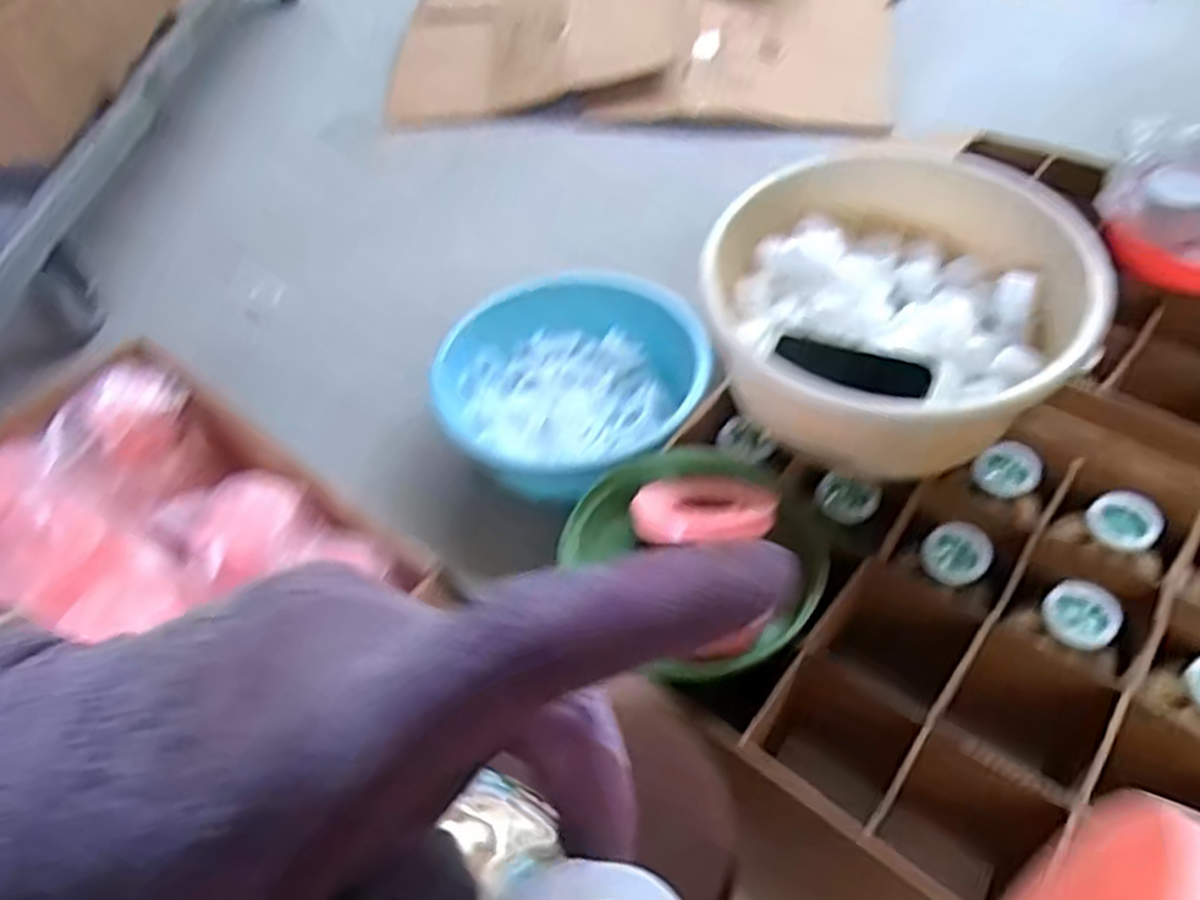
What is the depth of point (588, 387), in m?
1.089
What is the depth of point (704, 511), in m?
0.736
